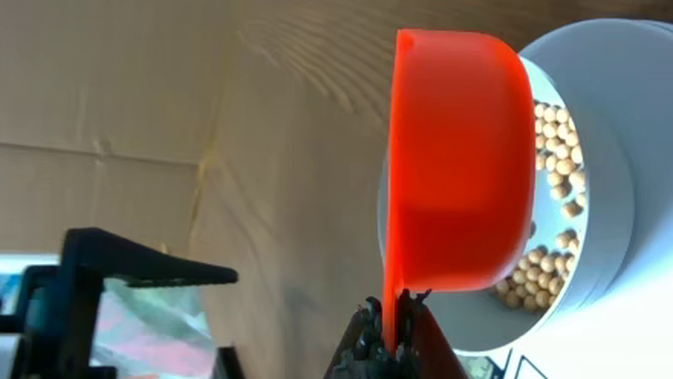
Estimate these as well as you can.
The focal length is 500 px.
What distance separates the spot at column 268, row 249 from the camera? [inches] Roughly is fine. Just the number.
24
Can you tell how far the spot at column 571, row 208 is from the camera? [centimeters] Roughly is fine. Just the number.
20
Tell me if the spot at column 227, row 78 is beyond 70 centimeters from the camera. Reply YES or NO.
YES
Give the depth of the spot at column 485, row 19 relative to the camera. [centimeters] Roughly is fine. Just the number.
31
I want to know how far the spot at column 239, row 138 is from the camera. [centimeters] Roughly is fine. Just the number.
78
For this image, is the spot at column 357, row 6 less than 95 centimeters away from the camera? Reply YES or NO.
YES
